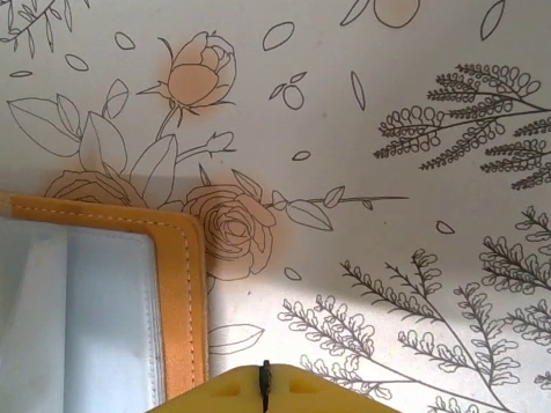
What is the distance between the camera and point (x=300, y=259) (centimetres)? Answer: Point (x=300, y=259) has a depth from the camera of 11.3 cm.
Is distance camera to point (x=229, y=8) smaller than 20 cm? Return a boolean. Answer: true
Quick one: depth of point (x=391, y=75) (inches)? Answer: The estimated depth of point (x=391, y=75) from the camera is 3.9 in.
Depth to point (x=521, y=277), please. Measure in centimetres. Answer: Point (x=521, y=277) appears at a camera distance of 10.0 cm.
